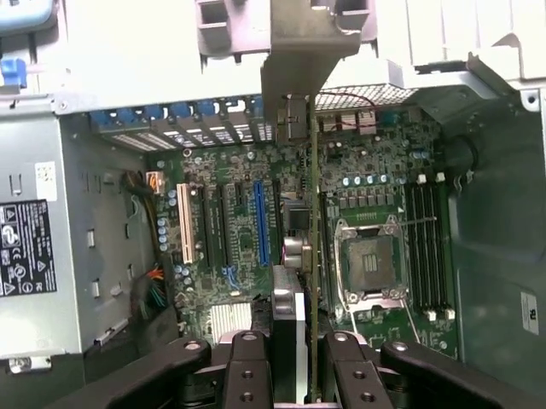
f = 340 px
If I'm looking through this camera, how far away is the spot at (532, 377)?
10.1 inches

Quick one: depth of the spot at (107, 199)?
11.1 inches

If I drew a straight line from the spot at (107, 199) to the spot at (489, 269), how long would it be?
13.6 inches

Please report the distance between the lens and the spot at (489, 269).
12.1 inches

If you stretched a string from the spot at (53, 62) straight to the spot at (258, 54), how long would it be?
9.5 inches

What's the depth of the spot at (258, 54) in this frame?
15.3 inches

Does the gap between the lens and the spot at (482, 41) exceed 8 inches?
Yes

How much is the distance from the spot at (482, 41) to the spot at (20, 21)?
21.0 inches

